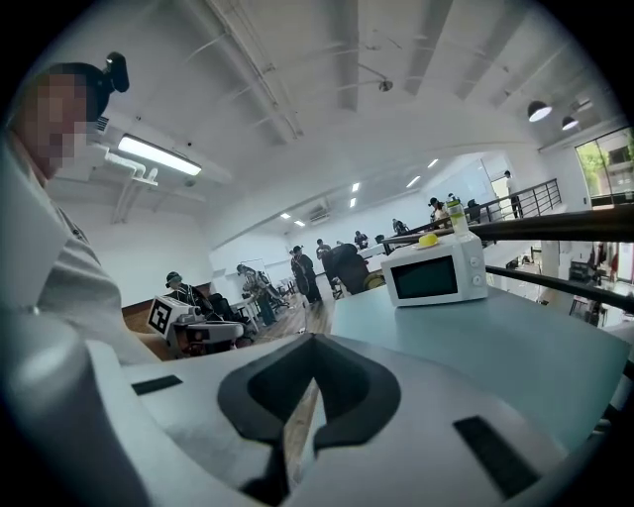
In camera coordinates, the spot at pixel (303, 195) has a depth of 2.55 metres.
Checking the spot at pixel (309, 145) against the spot at pixel (212, 215), the farther from the camera turns out to be the spot at pixel (212, 215).
The spot at pixel (212, 215) and the spot at pixel (296, 250) sit about 2.16 metres from each other.
The spot at pixel (296, 250) sits 3.79 metres from the camera.
For the spot at pixel (242, 279) versus the spot at pixel (314, 196), closer to the camera is the spot at pixel (314, 196).
In the real scene, the spot at pixel (309, 145) and the spot at pixel (286, 159) are separated by 0.51 metres, point to point.
The 3D distance between the spot at pixel (314, 196) and the spot at pixel (303, 195) comes to 0.20 metres.
